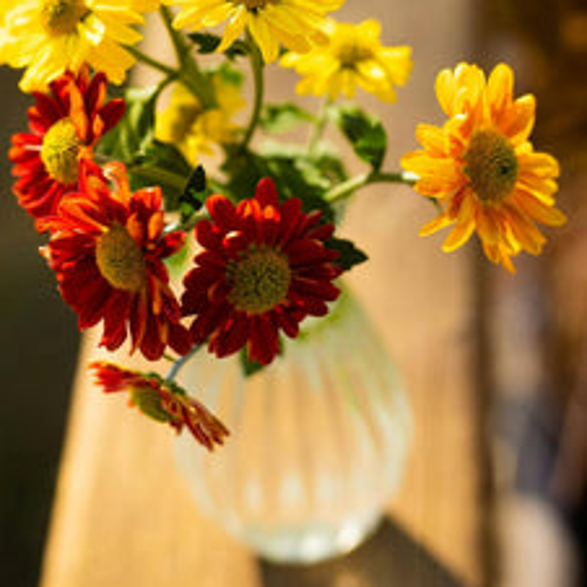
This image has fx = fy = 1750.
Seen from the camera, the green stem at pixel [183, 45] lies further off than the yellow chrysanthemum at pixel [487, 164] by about 2.3 inches.
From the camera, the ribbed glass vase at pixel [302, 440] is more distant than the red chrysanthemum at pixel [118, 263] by 4.7 inches.
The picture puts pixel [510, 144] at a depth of 15.3 inches.
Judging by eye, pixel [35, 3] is 16.4 inches from the camera.
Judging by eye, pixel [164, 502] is 21.9 inches from the camera.
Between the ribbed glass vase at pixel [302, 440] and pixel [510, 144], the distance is 6.1 inches.
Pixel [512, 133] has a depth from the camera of 15.4 inches.
